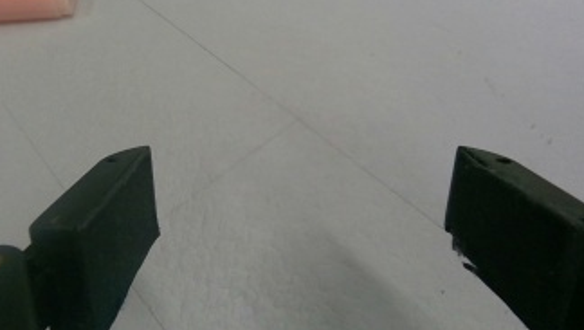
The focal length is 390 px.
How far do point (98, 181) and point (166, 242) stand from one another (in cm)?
6.5

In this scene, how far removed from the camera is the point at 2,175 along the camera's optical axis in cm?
14.7

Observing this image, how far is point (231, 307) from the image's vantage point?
12.6 centimetres

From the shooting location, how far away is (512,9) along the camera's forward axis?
0.782 ft

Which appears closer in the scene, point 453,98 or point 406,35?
point 453,98

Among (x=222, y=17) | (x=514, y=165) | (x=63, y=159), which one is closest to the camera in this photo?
(x=514, y=165)

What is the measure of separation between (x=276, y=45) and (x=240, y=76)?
30mm

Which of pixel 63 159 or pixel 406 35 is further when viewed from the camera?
pixel 406 35

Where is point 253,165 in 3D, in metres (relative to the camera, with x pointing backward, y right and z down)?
(-0.159, -0.016, 0.000)

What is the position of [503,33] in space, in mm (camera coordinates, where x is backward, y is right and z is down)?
(-224, 119, -74)

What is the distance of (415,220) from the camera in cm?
15.0

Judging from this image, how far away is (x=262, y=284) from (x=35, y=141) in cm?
11.3

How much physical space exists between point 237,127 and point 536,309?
0.124 metres

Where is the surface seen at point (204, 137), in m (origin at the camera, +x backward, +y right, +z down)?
(-0.165, -0.037, -0.012)

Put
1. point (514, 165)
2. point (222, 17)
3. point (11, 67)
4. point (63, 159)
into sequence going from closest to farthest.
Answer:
point (514, 165), point (63, 159), point (11, 67), point (222, 17)

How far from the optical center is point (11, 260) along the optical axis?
0.060 metres

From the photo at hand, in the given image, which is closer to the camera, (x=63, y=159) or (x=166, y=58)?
(x=63, y=159)

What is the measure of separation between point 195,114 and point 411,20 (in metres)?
0.137

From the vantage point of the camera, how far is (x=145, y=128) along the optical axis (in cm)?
16.6

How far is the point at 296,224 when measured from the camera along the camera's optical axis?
145mm

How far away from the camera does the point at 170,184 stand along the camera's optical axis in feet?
0.494

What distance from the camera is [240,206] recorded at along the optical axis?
5.81 inches

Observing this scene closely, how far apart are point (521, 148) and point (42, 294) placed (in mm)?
182
